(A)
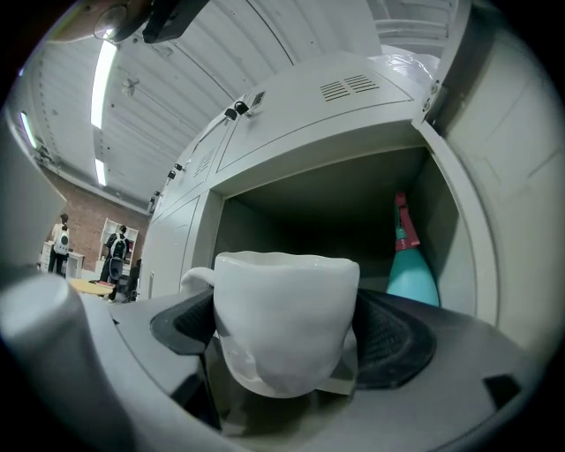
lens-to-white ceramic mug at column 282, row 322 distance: 0.063 meters.
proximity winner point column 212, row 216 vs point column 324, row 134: Point column 324, row 134.
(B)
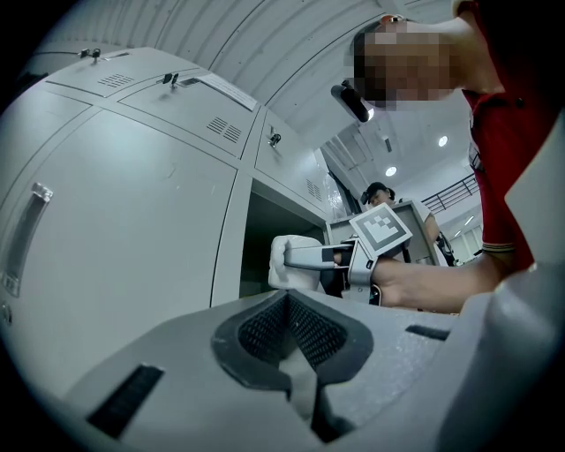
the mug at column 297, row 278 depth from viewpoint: 0.196 meters.
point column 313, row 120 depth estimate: 1.284 meters.
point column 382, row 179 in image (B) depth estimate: 4.593 meters.
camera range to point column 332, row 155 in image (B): 3.833 meters.
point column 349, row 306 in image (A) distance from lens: 0.072 meters.
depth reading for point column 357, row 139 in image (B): 3.578 meters.
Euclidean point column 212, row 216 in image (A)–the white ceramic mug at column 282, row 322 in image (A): 0.162 meters.
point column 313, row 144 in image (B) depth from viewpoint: 1.392 meters.
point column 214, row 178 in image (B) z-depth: 0.173 meters.
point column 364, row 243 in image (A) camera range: 0.394 meters.
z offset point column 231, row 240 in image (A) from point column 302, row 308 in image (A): 0.169 meters.
